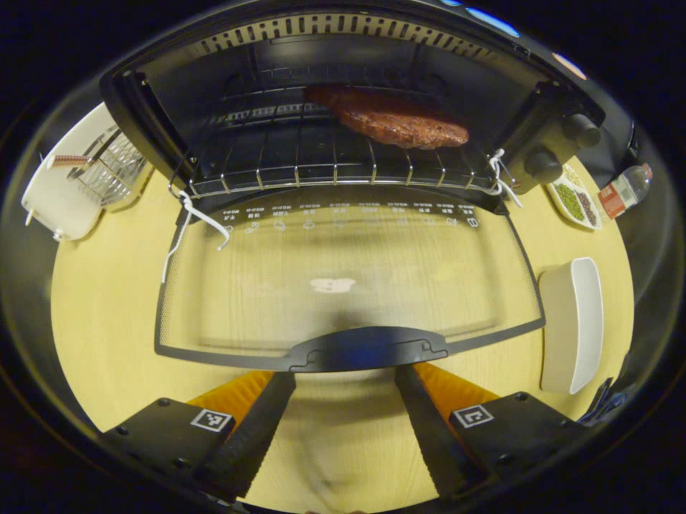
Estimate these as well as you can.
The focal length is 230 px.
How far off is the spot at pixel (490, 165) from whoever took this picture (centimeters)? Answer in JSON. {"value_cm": 13.9}
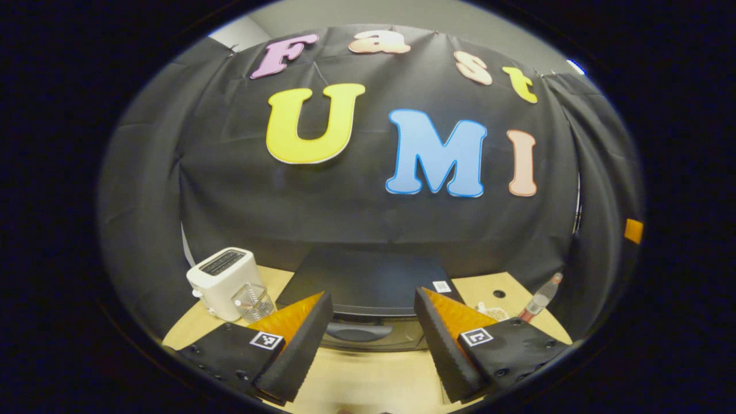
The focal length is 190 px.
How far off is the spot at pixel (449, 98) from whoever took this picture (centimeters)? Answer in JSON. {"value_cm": 48.2}
